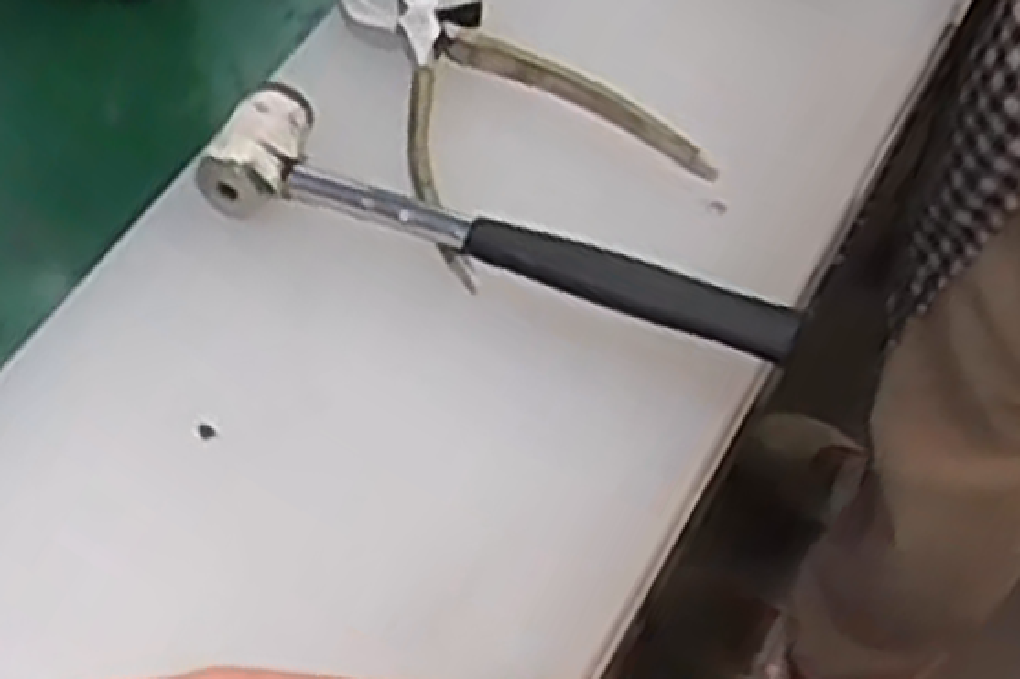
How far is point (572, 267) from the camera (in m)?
0.547
